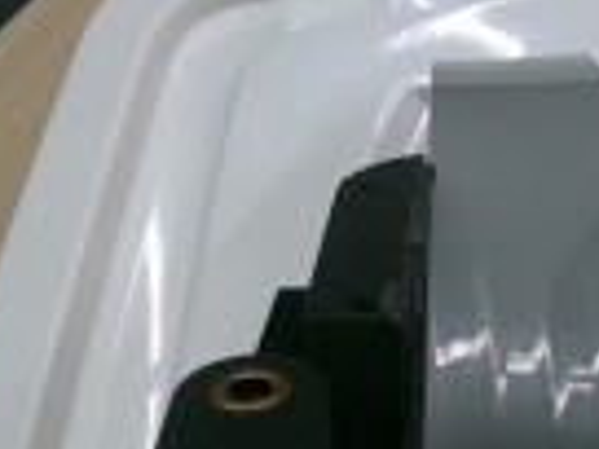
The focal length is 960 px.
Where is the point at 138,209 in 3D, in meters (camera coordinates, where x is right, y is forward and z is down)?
(-0.031, 0.195, -0.003)

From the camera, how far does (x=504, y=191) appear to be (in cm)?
10.2

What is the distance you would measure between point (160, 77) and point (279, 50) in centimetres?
2.6

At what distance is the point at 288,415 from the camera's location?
70mm

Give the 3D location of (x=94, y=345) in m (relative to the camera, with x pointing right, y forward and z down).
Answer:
(-0.035, 0.180, 0.021)

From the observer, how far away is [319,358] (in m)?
0.077

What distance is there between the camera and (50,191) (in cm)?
19.3

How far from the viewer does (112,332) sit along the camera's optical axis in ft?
0.594

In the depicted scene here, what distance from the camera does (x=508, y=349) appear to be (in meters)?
0.088

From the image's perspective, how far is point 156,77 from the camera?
0.687 feet

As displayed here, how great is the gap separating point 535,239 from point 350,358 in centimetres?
2.8

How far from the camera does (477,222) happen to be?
0.097 metres

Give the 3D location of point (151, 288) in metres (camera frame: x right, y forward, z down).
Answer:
(-0.026, 0.186, 0.012)

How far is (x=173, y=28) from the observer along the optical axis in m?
0.213

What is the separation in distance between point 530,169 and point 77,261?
0.100m
